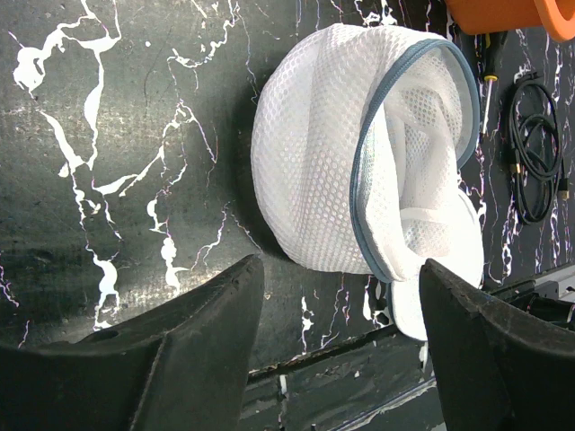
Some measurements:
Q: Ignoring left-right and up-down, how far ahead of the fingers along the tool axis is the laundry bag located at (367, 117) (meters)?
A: 0.059 m
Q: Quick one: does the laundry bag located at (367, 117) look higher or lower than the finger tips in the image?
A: Higher
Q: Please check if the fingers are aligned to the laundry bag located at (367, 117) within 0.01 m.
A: No
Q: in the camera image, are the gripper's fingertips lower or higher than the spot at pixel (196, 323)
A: Higher
